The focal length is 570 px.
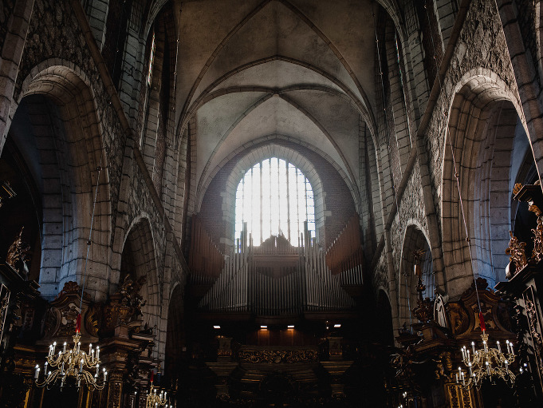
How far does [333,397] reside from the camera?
52.6ft

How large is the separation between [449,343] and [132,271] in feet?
27.0

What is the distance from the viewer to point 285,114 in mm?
23755

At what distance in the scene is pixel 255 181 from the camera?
24.8 metres

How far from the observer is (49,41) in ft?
27.3

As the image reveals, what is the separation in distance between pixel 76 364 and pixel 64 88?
180 inches

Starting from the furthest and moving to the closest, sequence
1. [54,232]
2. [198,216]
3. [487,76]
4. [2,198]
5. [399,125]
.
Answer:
[198,216] > [399,125] > [54,232] > [487,76] > [2,198]

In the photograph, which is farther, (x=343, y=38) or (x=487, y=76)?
(x=343, y=38)

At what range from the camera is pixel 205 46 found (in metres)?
18.3

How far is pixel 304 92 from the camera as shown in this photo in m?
22.2

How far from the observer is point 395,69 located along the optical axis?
1604cm

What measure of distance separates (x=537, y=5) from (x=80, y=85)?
7114 millimetres

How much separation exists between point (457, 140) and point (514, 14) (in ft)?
10.4

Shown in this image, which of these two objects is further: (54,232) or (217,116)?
(217,116)

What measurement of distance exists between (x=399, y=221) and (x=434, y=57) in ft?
15.4

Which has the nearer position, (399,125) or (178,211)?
(399,125)

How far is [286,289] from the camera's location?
62.7ft

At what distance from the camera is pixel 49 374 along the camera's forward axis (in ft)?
26.6

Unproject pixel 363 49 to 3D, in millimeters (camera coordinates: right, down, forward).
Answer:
(2950, -4952, 18273)

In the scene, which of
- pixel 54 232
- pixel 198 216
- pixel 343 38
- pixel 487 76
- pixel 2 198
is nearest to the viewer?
pixel 2 198

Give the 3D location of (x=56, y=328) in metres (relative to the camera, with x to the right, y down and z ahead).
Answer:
(-3.64, 2.10, 9.55)

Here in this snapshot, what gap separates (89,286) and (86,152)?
2.42 metres

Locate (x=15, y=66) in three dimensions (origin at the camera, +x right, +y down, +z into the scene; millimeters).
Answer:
(-3117, -1670, 6882)
